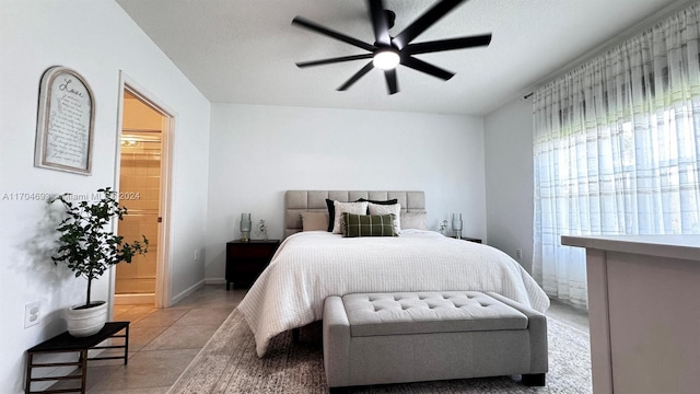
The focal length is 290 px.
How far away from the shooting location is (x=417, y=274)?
2.11 m

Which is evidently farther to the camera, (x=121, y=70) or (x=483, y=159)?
(x=483, y=159)

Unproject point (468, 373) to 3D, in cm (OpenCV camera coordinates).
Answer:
(65, 97, 161)

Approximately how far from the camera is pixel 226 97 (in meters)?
4.07

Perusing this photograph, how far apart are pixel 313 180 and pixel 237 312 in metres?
2.09

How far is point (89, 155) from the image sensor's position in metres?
1.98

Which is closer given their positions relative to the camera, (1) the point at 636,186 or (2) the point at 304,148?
(1) the point at 636,186

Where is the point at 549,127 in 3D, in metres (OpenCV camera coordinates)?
(2.32, -0.81, 3.41)

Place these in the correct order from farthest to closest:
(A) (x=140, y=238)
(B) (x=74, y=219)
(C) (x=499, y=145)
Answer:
(C) (x=499, y=145)
(A) (x=140, y=238)
(B) (x=74, y=219)

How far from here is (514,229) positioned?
4090 mm

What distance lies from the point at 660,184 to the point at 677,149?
10.9 inches

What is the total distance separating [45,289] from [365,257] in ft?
6.25

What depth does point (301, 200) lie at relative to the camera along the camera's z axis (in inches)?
166

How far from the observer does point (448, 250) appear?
2.25 m

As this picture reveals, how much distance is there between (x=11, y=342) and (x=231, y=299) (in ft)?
6.54

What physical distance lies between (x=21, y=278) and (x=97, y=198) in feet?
2.25

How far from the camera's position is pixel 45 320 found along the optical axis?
1.67 meters

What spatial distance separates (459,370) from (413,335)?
0.32 meters

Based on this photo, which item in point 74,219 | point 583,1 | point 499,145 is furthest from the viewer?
point 499,145

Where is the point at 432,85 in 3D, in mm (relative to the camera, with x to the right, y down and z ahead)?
(1027, -1380, 3646)

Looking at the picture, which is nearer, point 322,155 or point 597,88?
point 597,88

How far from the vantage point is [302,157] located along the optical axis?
4371mm

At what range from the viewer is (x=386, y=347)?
61.2 inches
